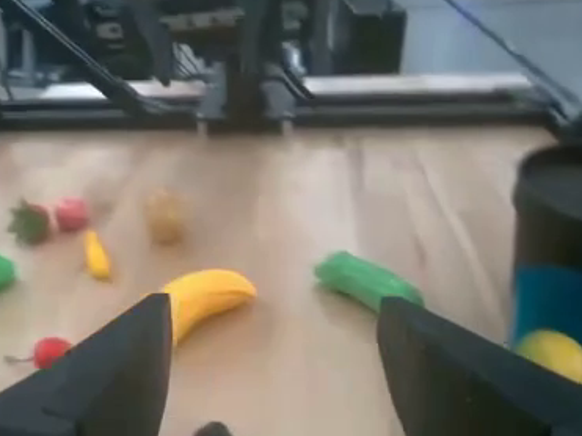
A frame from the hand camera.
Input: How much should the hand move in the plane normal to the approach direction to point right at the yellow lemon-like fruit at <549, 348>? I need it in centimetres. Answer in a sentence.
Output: The gripper should go 17.2cm to the right and 9.8cm down.
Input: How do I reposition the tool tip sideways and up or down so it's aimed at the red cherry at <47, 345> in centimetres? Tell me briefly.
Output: About 13.0cm to the left and 12.5cm down.
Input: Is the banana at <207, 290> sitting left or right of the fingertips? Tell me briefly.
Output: Left.
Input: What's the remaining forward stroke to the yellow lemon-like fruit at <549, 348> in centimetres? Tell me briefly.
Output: Looks like 15.1cm.
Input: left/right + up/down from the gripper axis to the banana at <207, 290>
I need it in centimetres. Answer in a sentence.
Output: Aligning the claw with the banana at <207, 290> in gripper coordinates takes 2.4cm to the left and 10.2cm down.
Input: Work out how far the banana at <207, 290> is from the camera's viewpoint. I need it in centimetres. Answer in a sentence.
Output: That's 36.6cm.
